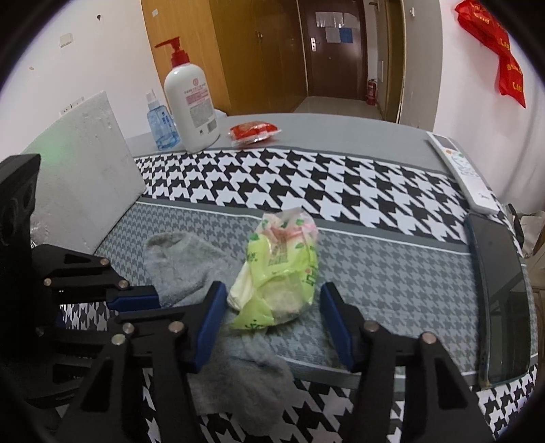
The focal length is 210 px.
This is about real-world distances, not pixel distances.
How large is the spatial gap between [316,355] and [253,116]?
1.367 feet

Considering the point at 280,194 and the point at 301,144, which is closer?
the point at 280,194

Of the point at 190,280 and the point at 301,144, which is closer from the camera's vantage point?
the point at 190,280

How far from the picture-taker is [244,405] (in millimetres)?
86

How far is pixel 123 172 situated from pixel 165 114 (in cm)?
17.7

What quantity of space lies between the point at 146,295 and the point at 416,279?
18.6cm

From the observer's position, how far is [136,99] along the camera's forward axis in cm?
100.6

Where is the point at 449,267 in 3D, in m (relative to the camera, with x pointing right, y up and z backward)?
(0.144, -0.029, -0.123)

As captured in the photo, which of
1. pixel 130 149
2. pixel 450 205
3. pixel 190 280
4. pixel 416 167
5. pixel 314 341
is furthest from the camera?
pixel 130 149

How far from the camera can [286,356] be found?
108mm

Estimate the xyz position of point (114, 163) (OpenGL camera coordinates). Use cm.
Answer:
(-19.6, 8.5, -19.4)

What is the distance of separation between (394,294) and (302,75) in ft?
11.974

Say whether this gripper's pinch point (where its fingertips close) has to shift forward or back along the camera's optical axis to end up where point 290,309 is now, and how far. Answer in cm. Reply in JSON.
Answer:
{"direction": "back", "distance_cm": 2.8}

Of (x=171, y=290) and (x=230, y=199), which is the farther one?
(x=230, y=199)

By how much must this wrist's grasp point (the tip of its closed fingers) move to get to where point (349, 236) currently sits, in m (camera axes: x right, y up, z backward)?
(0.060, 0.033, -0.030)

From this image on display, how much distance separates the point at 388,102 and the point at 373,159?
8.233 ft

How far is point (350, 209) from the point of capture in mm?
179

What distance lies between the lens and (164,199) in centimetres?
23.1

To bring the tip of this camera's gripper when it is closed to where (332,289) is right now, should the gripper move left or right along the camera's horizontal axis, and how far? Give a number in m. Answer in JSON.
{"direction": "right", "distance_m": 0.031}

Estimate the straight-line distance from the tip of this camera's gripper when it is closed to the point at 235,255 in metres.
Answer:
0.047

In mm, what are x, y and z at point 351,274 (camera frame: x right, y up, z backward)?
(56, -30, -138)

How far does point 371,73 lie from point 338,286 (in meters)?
3.757

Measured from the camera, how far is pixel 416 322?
104 millimetres

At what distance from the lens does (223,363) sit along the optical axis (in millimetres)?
104

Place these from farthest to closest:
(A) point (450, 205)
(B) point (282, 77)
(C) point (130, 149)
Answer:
1. (B) point (282, 77)
2. (C) point (130, 149)
3. (A) point (450, 205)

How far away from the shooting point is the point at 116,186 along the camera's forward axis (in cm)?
20.5

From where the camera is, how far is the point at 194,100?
247 millimetres
